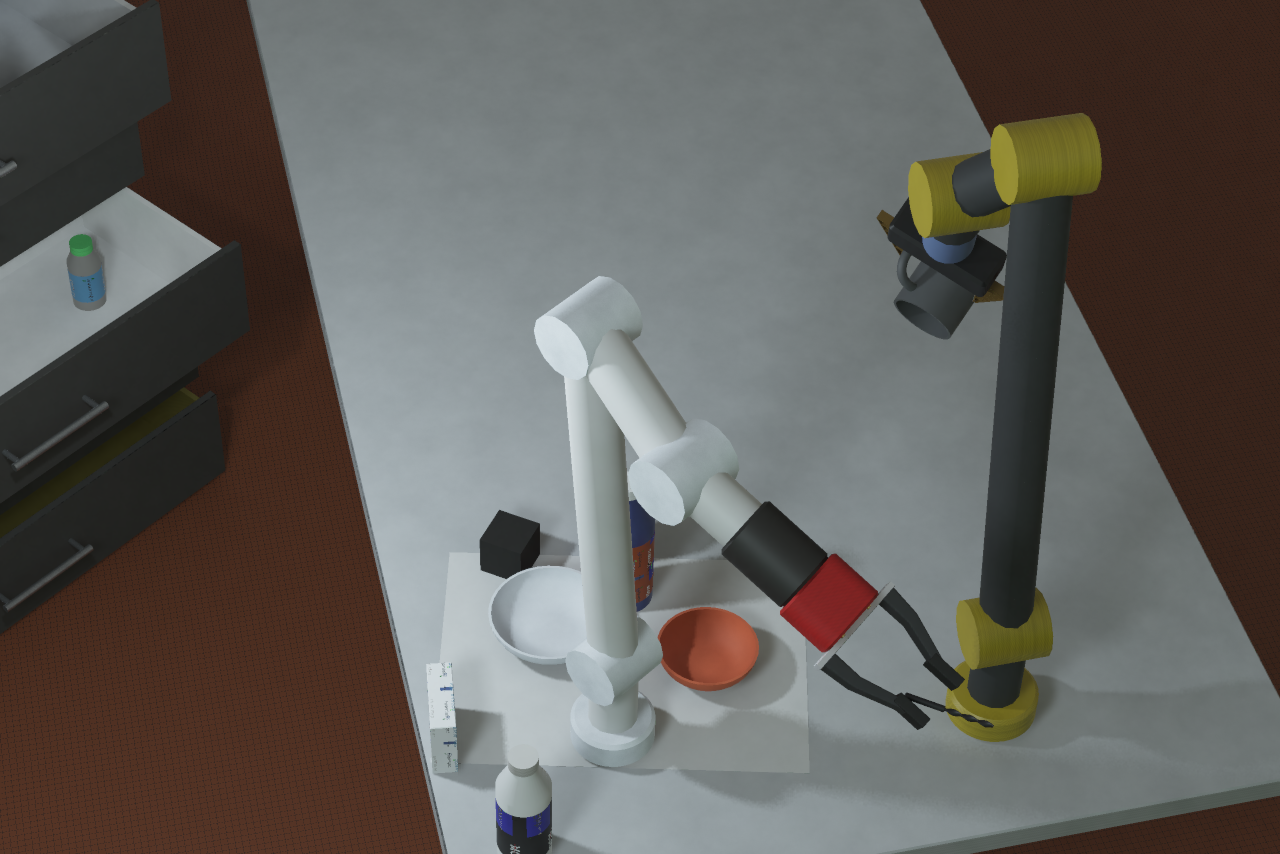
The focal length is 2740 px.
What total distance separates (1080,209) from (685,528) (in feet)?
5.158

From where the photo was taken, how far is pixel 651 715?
2.806m

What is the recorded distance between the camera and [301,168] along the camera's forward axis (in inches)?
136.21

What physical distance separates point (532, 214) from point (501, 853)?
3.213ft

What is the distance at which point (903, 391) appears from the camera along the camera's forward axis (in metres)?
3.199

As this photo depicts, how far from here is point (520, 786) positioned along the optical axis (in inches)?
103.49

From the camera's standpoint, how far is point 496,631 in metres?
2.879

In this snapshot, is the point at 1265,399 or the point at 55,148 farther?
the point at 1265,399

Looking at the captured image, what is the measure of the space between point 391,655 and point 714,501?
4.623 feet

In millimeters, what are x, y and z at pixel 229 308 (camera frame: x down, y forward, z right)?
(-155, 3596, -538)

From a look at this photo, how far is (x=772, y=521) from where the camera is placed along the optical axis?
2.376 metres

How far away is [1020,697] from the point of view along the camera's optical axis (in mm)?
2833

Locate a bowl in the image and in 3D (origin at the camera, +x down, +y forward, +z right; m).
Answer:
(539,614), at (0.201, 2.939, -0.108)

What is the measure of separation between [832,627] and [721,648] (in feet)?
1.821

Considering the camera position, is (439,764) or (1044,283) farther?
(439,764)

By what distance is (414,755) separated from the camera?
358.8 cm

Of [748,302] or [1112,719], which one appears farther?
[748,302]

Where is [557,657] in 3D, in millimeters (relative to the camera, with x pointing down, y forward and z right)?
(240, 2856, -86)

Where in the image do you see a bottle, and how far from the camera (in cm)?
(523,804), 263.5 cm
